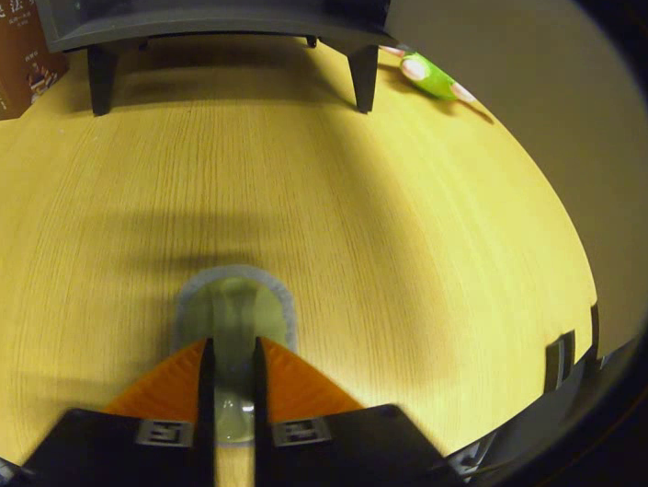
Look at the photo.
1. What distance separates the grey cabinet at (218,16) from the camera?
About 19.7 cm from the camera.
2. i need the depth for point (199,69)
It's roughly 33.7 cm from the lens.
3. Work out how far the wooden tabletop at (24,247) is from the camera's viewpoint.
About 15.4 cm from the camera.
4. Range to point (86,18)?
The camera is 16.4 cm from point (86,18).
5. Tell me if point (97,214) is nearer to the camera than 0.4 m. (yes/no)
yes
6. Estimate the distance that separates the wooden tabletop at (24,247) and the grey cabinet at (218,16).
About 30.7 cm, straight-line.
